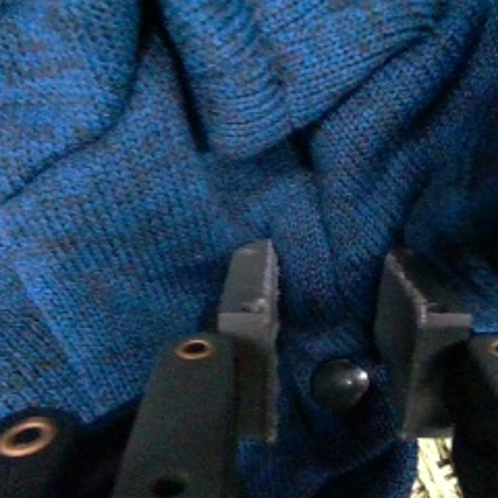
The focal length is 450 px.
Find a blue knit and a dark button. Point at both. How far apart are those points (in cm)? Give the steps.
Blue knit: at (52, 208), depth: about 9.2 cm
Dark button: at (339, 380), depth: about 10.3 cm
Offset across the image: about 7.1 cm
Depth offset = 10.3 - 9.2 = 1.1 cm
Distance = sqrt(offset across the image^2 + depth offset^2) = sqrt(7.1^2 + 1.1^2) = 7.2 cm
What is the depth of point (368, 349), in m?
0.112
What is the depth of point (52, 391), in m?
0.096
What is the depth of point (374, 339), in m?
0.111
